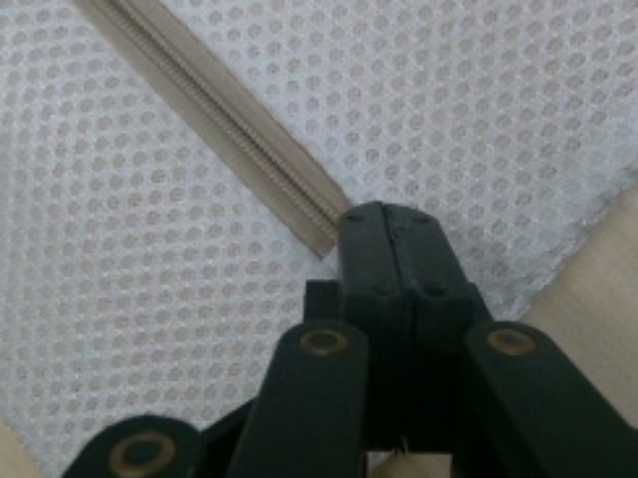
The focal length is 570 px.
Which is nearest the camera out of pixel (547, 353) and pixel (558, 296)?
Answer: Pixel (547, 353)
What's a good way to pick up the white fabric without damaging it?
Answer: Pinch it gently and avoid snagging the mesh.
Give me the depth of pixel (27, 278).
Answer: Around 11.6 cm
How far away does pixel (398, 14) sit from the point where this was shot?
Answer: Around 9.8 cm
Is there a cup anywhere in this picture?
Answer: No, there is no cup in view.
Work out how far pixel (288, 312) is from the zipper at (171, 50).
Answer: Around 5.6 cm
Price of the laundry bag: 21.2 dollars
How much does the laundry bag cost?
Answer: The laundry bag costs 21.2 dollars.
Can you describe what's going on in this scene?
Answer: A black gripper with its fingers together is positioned over a white mesh fabric item. A beige-brown zipper runs diagonally across the mesh, with its end near the gripper's tips. Some of a pale, wood-like surface shows at the edges.
